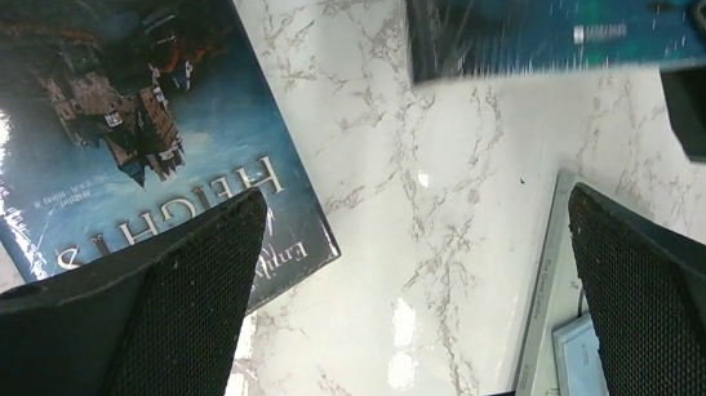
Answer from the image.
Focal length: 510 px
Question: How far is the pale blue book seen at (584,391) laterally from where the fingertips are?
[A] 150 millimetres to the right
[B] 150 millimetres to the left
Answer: [A] 150 millimetres to the right

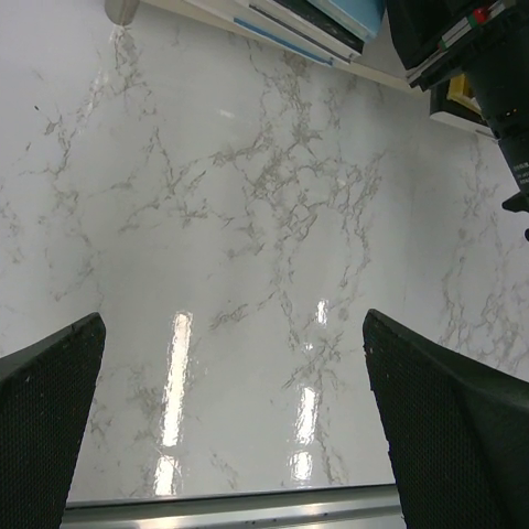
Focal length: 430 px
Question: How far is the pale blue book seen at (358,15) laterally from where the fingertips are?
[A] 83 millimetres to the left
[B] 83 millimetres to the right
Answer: [B] 83 millimetres to the right

